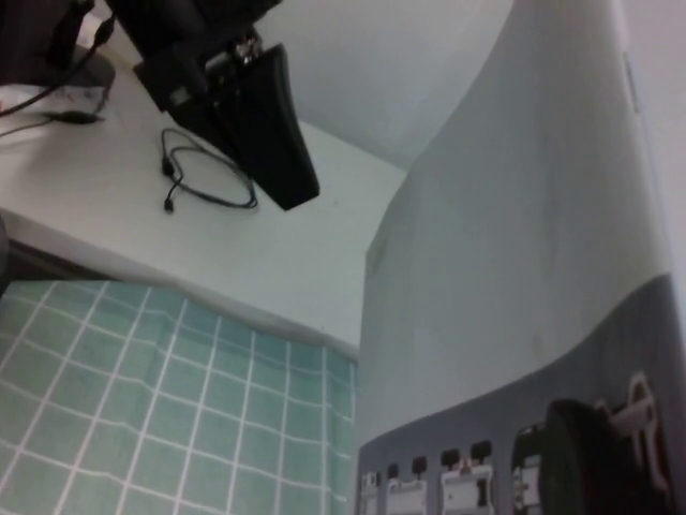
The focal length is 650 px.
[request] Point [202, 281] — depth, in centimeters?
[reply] About 74.9 cm
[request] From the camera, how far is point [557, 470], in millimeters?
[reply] About 103 mm
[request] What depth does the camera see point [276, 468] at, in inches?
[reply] About 23.7 in
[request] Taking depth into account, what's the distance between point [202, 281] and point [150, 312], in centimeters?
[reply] About 8.5 cm
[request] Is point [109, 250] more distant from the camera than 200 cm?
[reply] No
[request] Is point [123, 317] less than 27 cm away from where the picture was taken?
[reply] No
